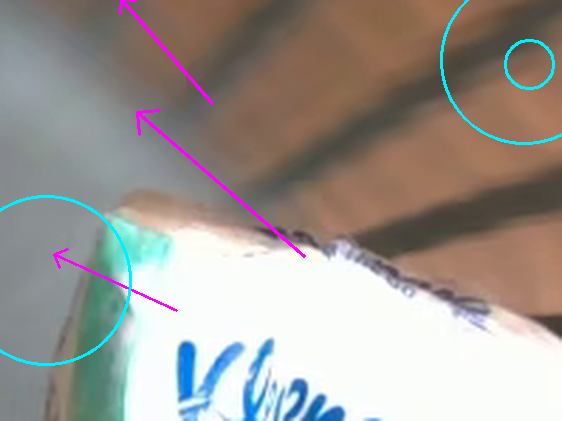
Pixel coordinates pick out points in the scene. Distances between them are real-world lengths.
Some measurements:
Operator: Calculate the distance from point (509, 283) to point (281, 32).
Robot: 0.078 m.
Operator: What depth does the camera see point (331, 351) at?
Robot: 0.070 m.
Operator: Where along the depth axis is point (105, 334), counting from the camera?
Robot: 0.073 m.
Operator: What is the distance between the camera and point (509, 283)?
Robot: 0.217 m.
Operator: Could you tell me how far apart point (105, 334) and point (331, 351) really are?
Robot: 0.018 m.
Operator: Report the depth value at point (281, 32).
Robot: 0.221 m.
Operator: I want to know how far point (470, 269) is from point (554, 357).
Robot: 0.151 m.
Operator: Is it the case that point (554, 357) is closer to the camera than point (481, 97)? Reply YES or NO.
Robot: YES.
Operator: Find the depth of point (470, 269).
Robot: 0.228 m.
